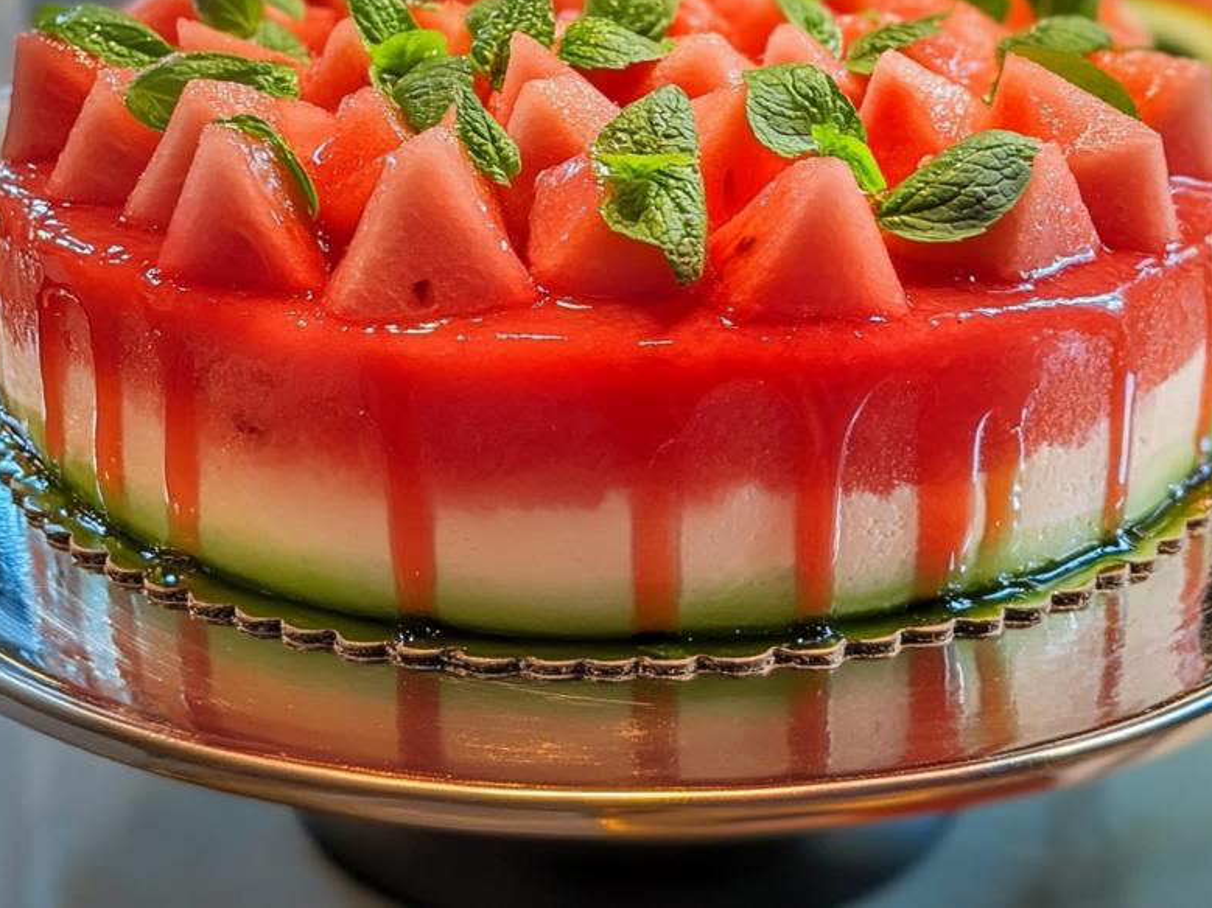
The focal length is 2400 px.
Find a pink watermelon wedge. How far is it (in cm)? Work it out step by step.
Location: (1019, 232)
Endpoints: (900, 268), (1085, 204)
Size in the image = sqrt((1085 - 900)^2 + (268 - 204)^2) = 196 px
Actual size: about 3.6 cm
Distance from the camera = focal length * actual size / size in the image = 2400 * 3.6 / 196 = 44.1 cm
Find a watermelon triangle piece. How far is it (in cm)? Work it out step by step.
Location: (428, 243)
Endpoints: (400, 319), (462, 151)
Size in the image = sqrt((462 - 400)^2 + (319 - 151)^2) = 179 px
Actual size: about 3.2 cm
Distance from the camera = focal length * actual size / size in the image = 2400 * 3.2 / 179 = 42.9 cm
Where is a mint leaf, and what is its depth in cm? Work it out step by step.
Location: (203, 66)
Endpoints: (123, 94), (293, 67)
Size in the image = sqrt((293 - 123)^2 + (94 - 67)^2) = 172 px
Actual size: about 3.4 cm
Distance from the camera = focal length * actual size / size in the image = 2400 * 3.4 / 172 = 47.4 cm
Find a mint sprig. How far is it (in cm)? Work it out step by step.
Location: (655, 179)
Endpoints: (640, 100), (683, 286)
Size in the image = sqrt((683 - 640)^2 + (286 - 100)^2) = 191 px
Actual size: about 3.4 cm
Distance from the camera = focal length * actual size / size in the image = 2400 * 3.4 / 191 = 42.7 cm
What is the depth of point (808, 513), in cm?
42.8
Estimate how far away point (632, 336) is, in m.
0.418
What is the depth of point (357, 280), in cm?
42.8
